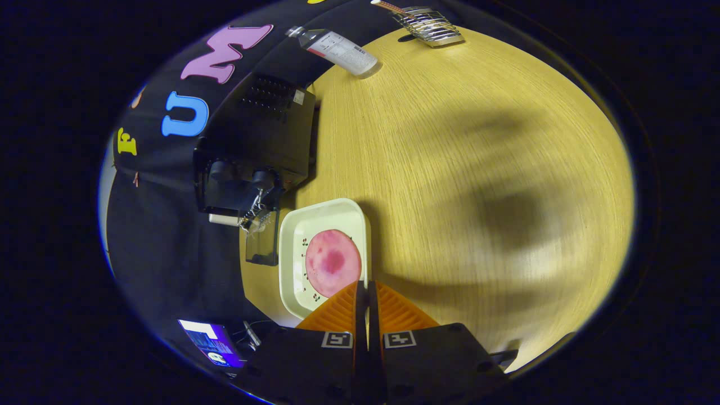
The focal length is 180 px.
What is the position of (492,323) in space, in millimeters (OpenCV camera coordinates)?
(105, 108, 94)

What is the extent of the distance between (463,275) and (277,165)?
0.877 feet

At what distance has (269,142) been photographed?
0.748ft

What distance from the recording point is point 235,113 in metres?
0.19

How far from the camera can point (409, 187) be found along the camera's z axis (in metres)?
0.17

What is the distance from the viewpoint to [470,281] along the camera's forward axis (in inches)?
4.71

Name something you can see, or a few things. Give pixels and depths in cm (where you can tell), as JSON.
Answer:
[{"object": "wooden table", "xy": [478, 140], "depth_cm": 12.8}, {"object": "white square plate", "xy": [289, 225], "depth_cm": 24.6}, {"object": "lit screen", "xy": [211, 343]}, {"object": "metal rack", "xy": [430, 25]}, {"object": "plastic bottle", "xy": [337, 49]}, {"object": "black toaster oven", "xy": [264, 135], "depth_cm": 22.3}]

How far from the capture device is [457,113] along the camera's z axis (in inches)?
5.59

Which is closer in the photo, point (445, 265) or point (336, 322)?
point (336, 322)

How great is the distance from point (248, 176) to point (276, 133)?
8.8 centimetres

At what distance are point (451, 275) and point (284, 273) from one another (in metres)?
0.21

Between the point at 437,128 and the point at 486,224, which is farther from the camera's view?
the point at 437,128

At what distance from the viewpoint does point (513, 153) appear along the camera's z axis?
0.11m

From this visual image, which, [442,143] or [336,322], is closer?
[336,322]

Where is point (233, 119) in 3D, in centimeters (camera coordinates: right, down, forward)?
(-19.2, -15.2, 18.5)

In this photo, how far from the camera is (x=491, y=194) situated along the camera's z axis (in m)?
0.12

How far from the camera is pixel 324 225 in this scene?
0.22 meters

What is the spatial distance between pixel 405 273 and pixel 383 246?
0.04m
